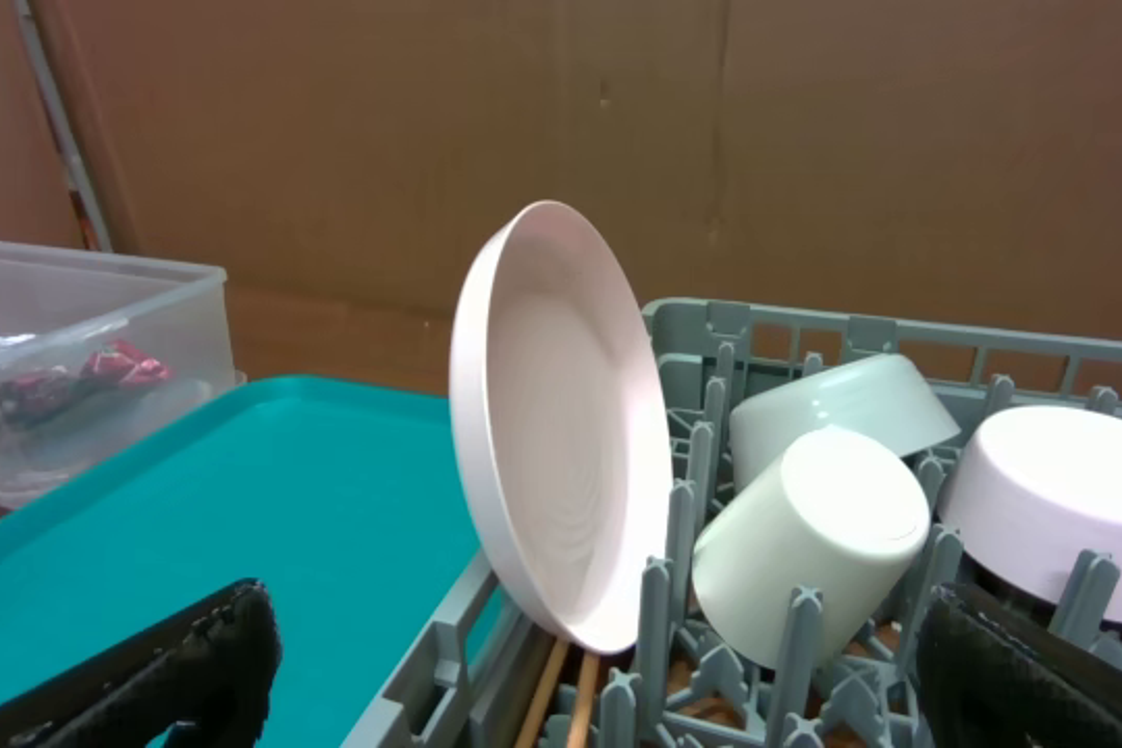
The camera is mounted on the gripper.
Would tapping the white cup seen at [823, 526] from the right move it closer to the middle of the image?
yes

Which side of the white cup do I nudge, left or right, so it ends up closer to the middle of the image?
right

